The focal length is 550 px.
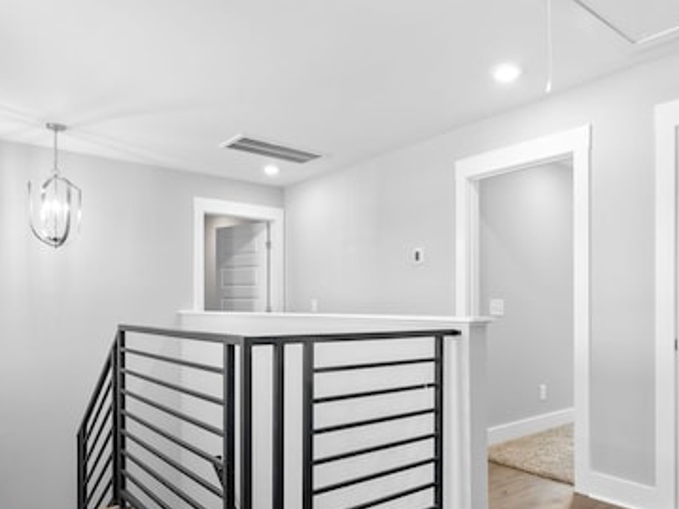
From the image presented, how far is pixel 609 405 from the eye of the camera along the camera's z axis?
290 centimetres

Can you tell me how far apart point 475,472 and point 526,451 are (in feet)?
6.33

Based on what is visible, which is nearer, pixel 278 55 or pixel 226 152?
pixel 278 55

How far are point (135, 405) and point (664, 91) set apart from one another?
500 centimetres

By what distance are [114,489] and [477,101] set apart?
303 cm

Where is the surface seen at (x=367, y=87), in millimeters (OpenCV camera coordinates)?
(178, -971, 3329)

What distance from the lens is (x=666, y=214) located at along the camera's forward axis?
2724mm

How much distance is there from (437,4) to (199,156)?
9.47ft

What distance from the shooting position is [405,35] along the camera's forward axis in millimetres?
2688

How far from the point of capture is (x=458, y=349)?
2421 millimetres

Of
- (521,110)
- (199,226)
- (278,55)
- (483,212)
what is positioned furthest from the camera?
(199,226)

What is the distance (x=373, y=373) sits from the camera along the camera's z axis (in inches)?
111

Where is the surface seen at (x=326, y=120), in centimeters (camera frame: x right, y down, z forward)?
(-8, -91, 389)

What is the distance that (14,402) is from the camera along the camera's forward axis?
4.32m

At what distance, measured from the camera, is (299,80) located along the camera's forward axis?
3235 millimetres

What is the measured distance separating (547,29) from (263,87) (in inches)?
63.0

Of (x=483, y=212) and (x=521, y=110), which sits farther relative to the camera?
(x=483, y=212)

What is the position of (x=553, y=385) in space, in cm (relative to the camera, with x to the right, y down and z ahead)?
(194, 119, 479)

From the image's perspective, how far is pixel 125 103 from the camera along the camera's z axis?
3.61m

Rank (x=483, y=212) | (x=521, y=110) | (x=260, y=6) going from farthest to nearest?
1. (x=483, y=212)
2. (x=521, y=110)
3. (x=260, y=6)

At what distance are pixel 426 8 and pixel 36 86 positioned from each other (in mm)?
2299

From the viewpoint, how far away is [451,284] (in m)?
3.93

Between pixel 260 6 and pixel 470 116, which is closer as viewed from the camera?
pixel 260 6
